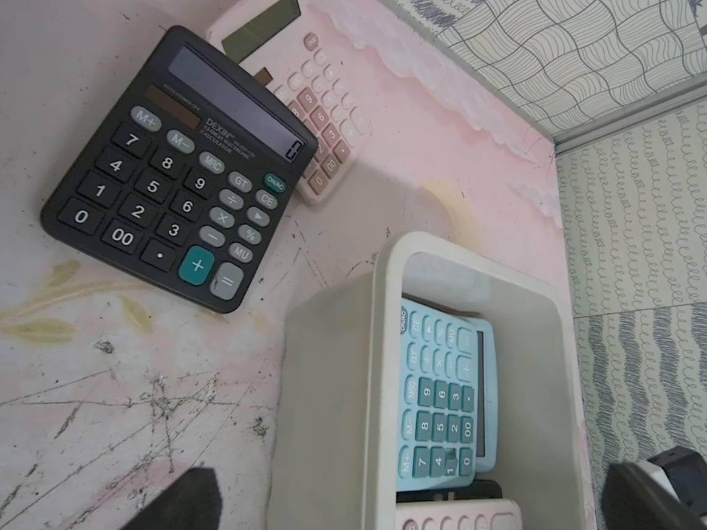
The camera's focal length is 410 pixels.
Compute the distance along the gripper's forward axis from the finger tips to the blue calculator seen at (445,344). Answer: 19.7 centimetres in the pointing direction.
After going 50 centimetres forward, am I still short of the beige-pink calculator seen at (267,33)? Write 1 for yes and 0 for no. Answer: 0
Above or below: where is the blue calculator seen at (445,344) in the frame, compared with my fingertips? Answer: In the frame, the blue calculator seen at (445,344) is above the fingertips.
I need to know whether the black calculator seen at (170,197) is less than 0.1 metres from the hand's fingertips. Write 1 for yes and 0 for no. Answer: 0
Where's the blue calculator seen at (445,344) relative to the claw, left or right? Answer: Pretty sure it's right.
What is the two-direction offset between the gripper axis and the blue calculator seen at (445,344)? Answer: It's 2.7 centimetres to the right and 11.5 centimetres down.
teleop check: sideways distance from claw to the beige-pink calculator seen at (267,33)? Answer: That's 11.3 centimetres to the left.
